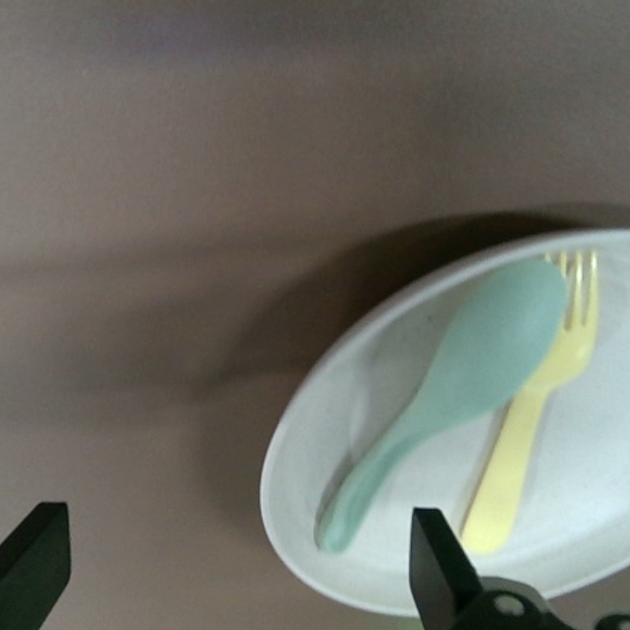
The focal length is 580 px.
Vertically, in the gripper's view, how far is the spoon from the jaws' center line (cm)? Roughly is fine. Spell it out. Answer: Up: six centimetres.
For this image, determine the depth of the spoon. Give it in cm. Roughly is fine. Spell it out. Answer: Eighteen centimetres.
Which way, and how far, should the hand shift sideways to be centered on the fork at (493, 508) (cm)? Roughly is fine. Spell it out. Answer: Right: eleven centimetres.
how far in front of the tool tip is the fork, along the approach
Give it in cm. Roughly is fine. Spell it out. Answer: Nine centimetres.
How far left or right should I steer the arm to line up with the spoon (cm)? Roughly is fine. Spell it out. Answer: Right: eight centimetres.
